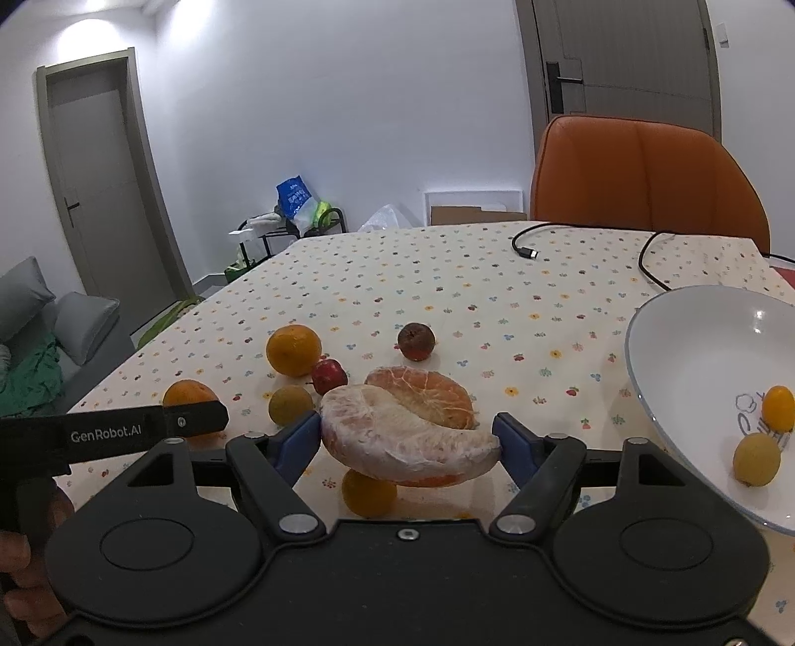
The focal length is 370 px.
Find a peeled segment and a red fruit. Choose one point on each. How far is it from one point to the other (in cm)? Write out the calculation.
Peeled segment: at (371, 434), depth ~ 11.7 cm
Red fruit: at (329, 375), depth ~ 22.5 cm
Gap in the image plane ~ 3.7 cm
Depth gap = 22.5 - 11.7 = 10.8 cm
Straight-line distance = sqrt(gap in the image plane**2 + depth gap**2) = sqrt(3.7**2 + 10.8**2) = 11.4 cm
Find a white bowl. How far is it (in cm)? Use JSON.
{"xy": [705, 348], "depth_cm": 19.1}
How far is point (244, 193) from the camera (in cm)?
203.6
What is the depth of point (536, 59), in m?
1.175
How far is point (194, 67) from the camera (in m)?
1.636
